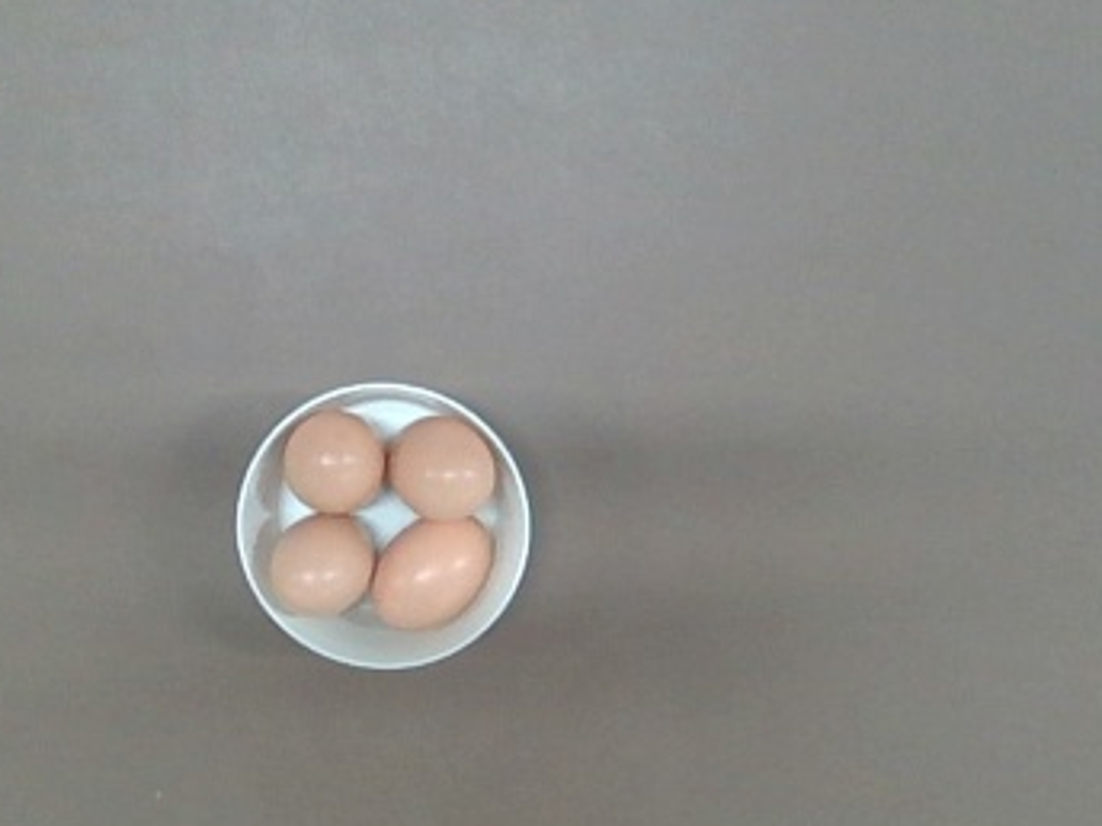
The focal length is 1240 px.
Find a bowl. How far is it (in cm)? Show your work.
Position in the image: (353, 635)
Edge pixels: (238, 525), (530, 525)
Span in the image = 530 - 238 = 292 px
Physical span ~ 12.0 cm
Distance = focal length * physical span / span in the image = 1240 * 12.0 / 292 = 51.0 cm
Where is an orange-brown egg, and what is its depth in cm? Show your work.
Position in the image: (325, 555)
Edge pixels: (270, 566), (373, 566)
Span in the image = 373 - 270 = 103 px
Physical span ~ 4.1 cm
Distance = focal length * physical span / span in the image = 1240 * 4.1 / 103 = 49.4 cm
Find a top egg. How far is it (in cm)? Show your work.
Position in the image: (446, 475)
Edge pixels: (392, 467), (494, 467)
Span in the image = 494 - 392 = 102 px
Physical span ~ 4.2 cm
Distance = focal length * physical span / span in the image = 1240 * 4.2 / 102 = 51.1 cm
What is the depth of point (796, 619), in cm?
55.4
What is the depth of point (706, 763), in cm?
56.5
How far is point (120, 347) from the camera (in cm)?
54.0
